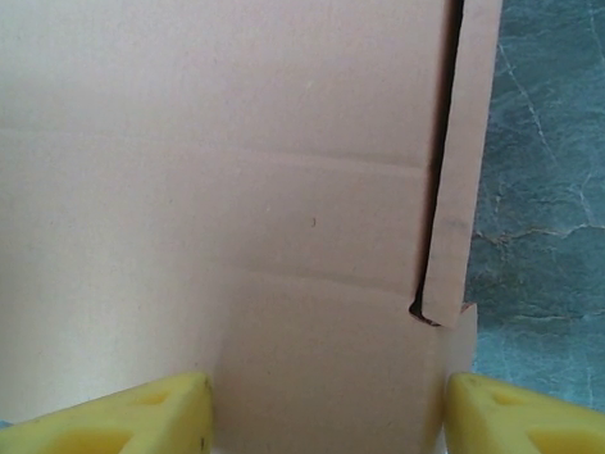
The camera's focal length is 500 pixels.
The scene depth at the spot at pixel (447, 139) is 7.9 cm.
From the look of it, the spot at pixel (201, 99) is 9.3 cm from the camera.
From the lens, the spot at pixel (430, 16) is about 7.8 cm away.
The spot at pixel (385, 276) sits 8.4 cm from the camera.
The range from the camera to the spot at pixel (573, 426) is 6.9 cm.
Taking depth into account, the spot at pixel (201, 99) and the spot at pixel (178, 86) are 0.6 cm apart.
The spot at pixel (346, 260) lies at roughly 8.6 cm from the camera.
The actual distance between the spot at pixel (573, 426) and the spot at pixel (346, 260) is close to 4.1 cm.
